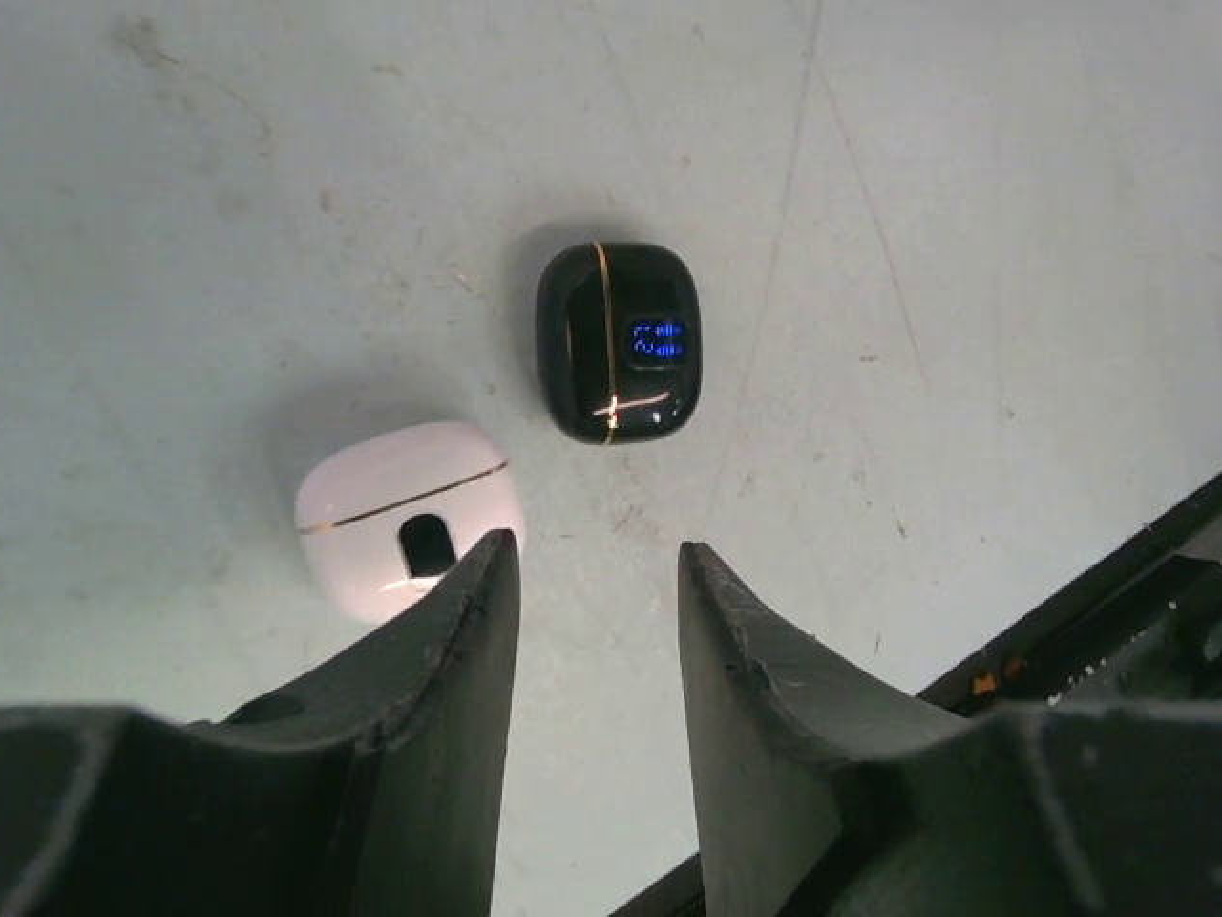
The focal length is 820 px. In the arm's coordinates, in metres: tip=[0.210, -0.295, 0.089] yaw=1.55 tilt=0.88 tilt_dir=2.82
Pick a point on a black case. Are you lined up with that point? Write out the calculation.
Black case: at (615, 342)
Going straight down, the gripper lands at: (511, 519)
Offset right in the image ≈ 0.026 m
Offset up in the image ≈ 0.045 m
Image right, in the arm's axes = (cos(yaw), sin(yaw)) = (cos(1.55), sin(1.55)) = (0.021, 1.000)
Image up, in the arm's axes = (-sin(yaw), cos(yaw)) = (-1.000, 0.021)
Move = offset right × image right + offset up × image up = 0.026 × (0.021, 1.000) + 0.045 × (-1.000, 0.021) = (-0.044, 0.027) m
New position = tip + move = (0.210, -0.295) + (-0.044, 0.027) = (0.166, -0.268) m
Distance to move = √((-0.044)² + 0.027²) = 0.052 m
Lined up (within 0.02 m)? 0.052 ≥ 0.02, so no
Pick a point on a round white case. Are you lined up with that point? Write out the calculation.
Round white case: at (407, 518)
Going straight down, the gripper lands at: (511, 519)
Offset right in the image ≈ -0.026 m
Offset up in the image ≈ 0.001 m
Image right, in the arm's axes = (cos(yaw), sin(yaw)) = (cos(1.55), sin(1.55)) = (0.021, 1.000)
Image up, in the arm's axes = (-sin(yaw), cos(yaw)) = (-1.000, 0.021)
Move = offset right × image right + offset up × image up = -0.026 × (0.021, 1.000) + 0.001 × (-1.000, 0.021) = (-0.002, -0.026) m
New position = tip + move = (0.210, -0.295) + (-0.002, -0.026) = (0.208, -0.321) m
Distance to move = √((-0.002)² + (-0.026)²) = 0.026 m
Lined up (within 0.02 m)? 0.026 ≥ 0.02, so no
